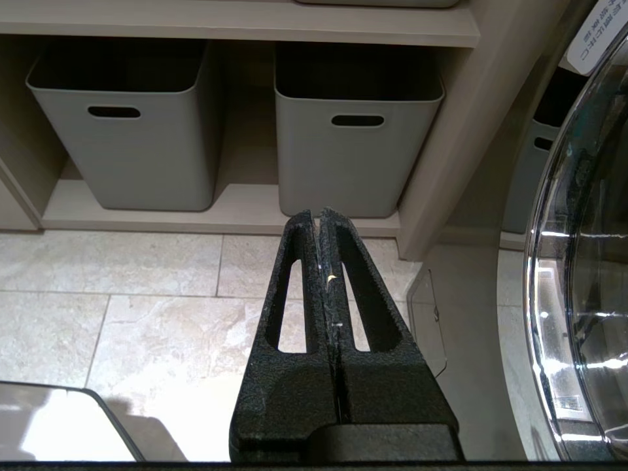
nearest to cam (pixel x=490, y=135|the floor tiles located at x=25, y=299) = pixel x=490, y=135
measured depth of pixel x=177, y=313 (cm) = 75
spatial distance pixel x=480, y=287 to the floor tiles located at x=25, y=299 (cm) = 77
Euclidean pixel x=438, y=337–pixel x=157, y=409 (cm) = 45
